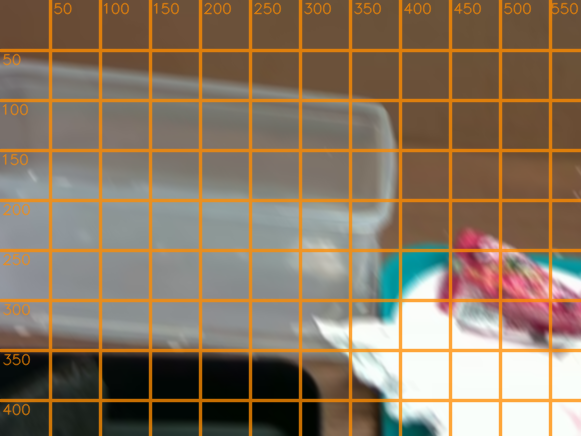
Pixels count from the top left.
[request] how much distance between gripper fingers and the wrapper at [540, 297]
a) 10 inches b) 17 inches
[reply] a
